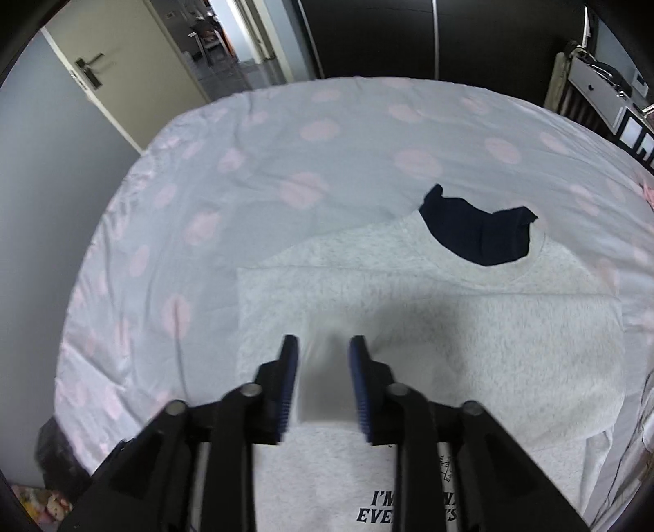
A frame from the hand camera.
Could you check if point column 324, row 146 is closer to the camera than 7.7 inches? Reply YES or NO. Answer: NO
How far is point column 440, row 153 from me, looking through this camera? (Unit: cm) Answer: 32.9 centimetres
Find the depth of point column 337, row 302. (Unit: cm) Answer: 24.3 centimetres
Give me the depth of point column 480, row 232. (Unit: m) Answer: 0.243 metres
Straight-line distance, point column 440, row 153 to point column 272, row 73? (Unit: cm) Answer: 232.2 centimetres
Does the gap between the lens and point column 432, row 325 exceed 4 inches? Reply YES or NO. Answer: YES
